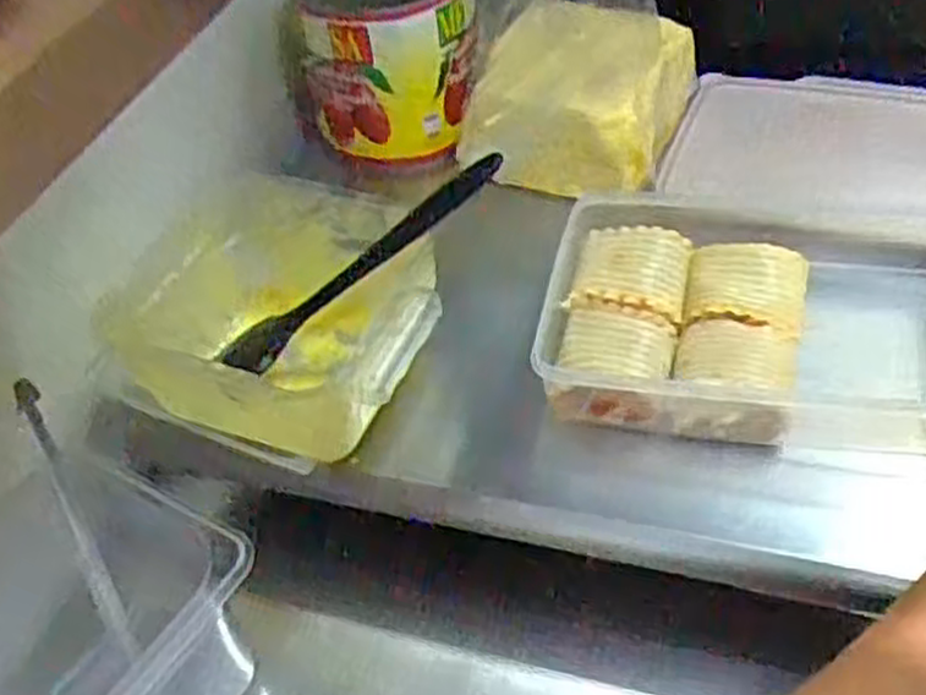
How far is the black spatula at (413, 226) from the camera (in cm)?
64.7
